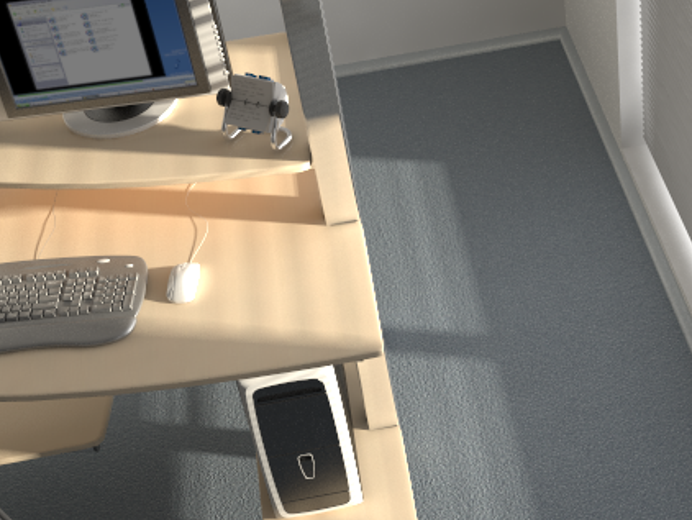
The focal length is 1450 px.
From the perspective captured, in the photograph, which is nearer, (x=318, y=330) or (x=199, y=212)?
(x=318, y=330)

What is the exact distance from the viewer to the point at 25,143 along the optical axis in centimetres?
314

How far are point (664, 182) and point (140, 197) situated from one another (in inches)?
61.4

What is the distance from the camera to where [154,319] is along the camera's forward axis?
2865mm

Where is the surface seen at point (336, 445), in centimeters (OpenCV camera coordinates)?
(-2, 39, 306)

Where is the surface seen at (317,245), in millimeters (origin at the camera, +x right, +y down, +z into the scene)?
(-57, -29, 2974)

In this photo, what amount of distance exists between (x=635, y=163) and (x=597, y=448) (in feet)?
3.65

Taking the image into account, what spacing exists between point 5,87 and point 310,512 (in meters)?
1.09

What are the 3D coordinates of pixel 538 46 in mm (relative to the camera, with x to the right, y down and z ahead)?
(647, -713, 4902)

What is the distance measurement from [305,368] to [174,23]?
0.77m

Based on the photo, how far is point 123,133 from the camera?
122 inches

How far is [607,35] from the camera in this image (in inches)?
165

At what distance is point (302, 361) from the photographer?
2697mm

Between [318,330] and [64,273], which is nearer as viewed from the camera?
[318,330]

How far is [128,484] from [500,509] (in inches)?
36.2

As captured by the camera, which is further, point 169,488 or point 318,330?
point 169,488

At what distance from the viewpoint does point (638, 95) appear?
417cm

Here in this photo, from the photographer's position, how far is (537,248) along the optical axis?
13.3ft

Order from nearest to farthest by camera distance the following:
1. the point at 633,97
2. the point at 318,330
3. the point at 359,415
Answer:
the point at 318,330 < the point at 359,415 < the point at 633,97

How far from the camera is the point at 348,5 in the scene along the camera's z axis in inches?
190

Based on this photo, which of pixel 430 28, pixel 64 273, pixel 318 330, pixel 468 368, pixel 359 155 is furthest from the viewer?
pixel 430 28

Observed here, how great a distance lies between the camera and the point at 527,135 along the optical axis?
4.50 meters

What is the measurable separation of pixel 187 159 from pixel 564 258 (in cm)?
136
